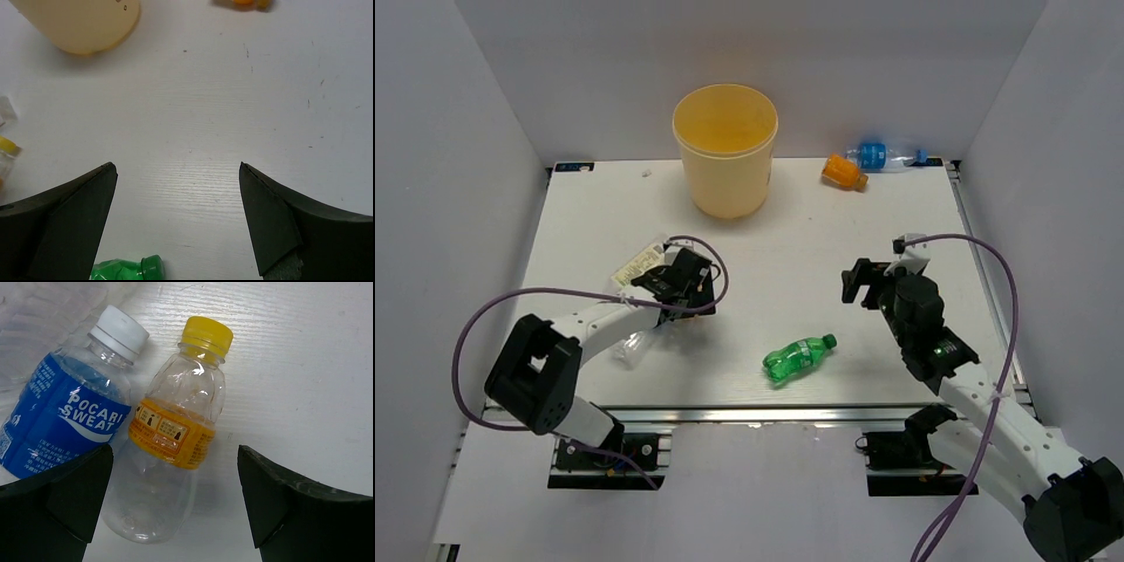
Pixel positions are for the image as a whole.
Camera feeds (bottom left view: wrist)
Need the left-right offset of the blue-labelled bottle at (63, 416) wrt the fingertips.
Answer: Measured left/right from the fingertips, the blue-labelled bottle at (63, 416) sits 0.06 m left.
gap between jaw tips and the yellow-capped bottle at (175, 434)?
Answer: From the fingertips, the distance to the yellow-capped bottle at (175, 434) comes to 0.02 m.
